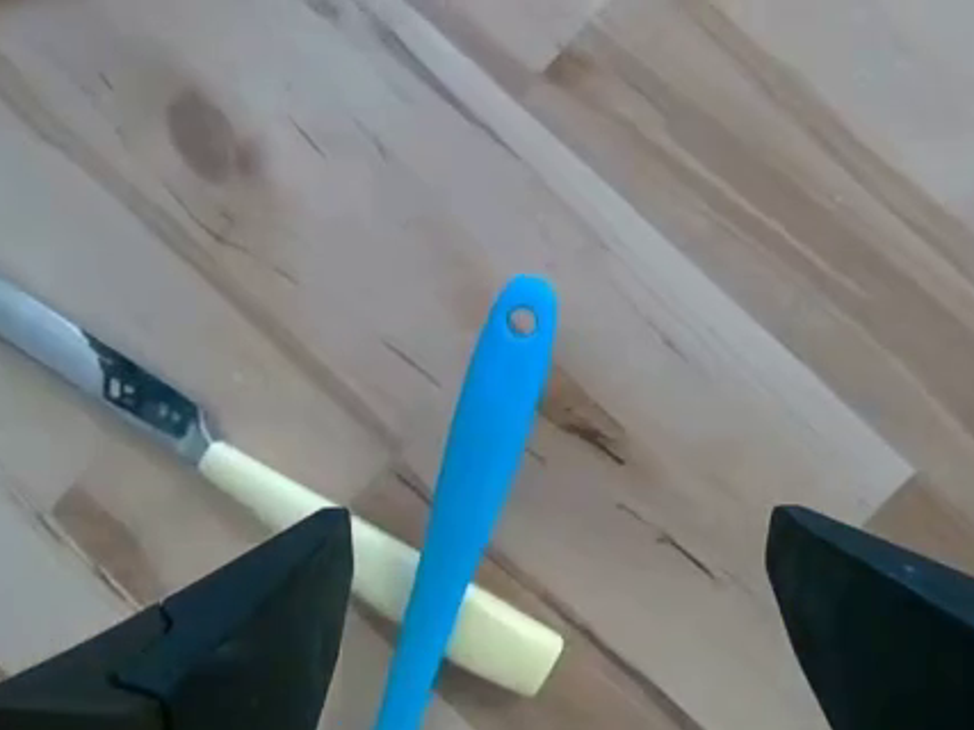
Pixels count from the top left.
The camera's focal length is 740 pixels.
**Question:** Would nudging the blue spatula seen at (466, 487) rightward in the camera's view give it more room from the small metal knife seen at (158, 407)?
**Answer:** yes

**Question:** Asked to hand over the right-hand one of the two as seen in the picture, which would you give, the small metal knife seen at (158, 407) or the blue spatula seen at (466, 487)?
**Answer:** the blue spatula

